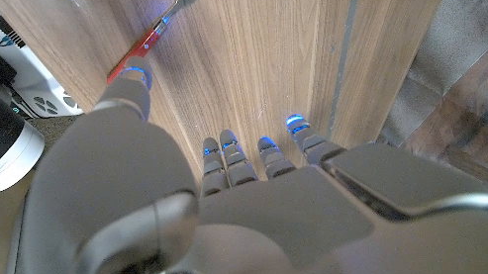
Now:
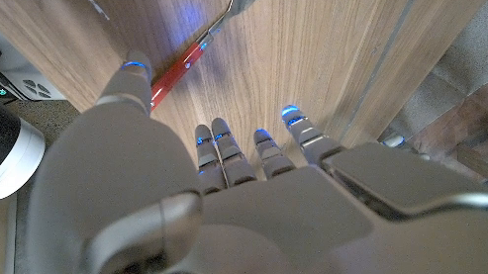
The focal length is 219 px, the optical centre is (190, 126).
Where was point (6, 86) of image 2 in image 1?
[19, 104]
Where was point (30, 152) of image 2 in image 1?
[30, 149]
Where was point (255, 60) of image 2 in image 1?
[212, 50]
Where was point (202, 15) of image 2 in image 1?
[155, 6]
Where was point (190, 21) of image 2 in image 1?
[146, 10]
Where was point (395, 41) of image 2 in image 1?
[351, 40]
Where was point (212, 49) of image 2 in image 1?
[168, 36]
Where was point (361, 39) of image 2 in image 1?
[314, 36]
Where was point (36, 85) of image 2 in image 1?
[44, 102]
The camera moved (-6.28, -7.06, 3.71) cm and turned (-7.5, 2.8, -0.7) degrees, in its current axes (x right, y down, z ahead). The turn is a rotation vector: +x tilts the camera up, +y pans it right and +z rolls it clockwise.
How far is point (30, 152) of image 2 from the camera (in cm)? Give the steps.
Match in image 1: (30, 149)
Lens distortion: small
With the camera's turn undone = (30, 149) rotated by (7.5, -2.8, 0.7) degrees = (14, 118)
Disparity in y = 118 - 152 = -34 px
Pixels from centre = 118 - 126 = -8 px
Depth = (focal length * move down - pixels from centre * move ahead) / disparity = (219 * (-7.06) - (-8) * 3.71) / (-34) = (-1546.14 - (-29.68)) / (-34) = -1516.46 / (-34) = 44.6 cm
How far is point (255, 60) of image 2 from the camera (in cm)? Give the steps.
Match in image 1: (212, 50)
Lens distortion: small, but non-square pixels can throw off triangulation
Depth by eye ~ 27.2 cm
